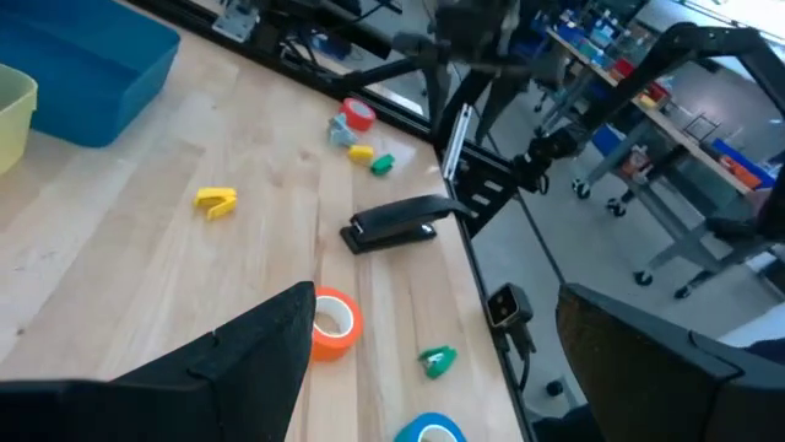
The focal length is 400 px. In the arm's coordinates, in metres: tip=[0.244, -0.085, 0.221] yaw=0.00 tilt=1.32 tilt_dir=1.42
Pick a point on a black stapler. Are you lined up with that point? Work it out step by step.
Black stapler: pixel (394, 225)
Going straight down, the gripper lands: below the picture
Offset right in the picture ≈ 0.090 m
Offset up in the picture ≈ 0.301 m
Picture right, in the arm's axes = (cos(yaw), sin(yaw)) = (cos(0.00), sin(0.00)) = (1.000, 0.000)
Picture up, in the arm's axes = (-sin(yaw), cos(yaw)) = (0.000, 1.000)
Move = offset right × picture right + offset up × picture up = 0.090 × (1.000, 0.000) + 0.301 × (0.000, 1.000) = (0.090, 0.301) m
Target = tip + move = (0.244, -0.085) + (0.090, 0.301) = (0.334, 0.216) m
Distance to move = √(0.090² + 0.301²) = 0.314 m
Lined up (within 0.02 m)? 0.314 ≥ 0.02, so no
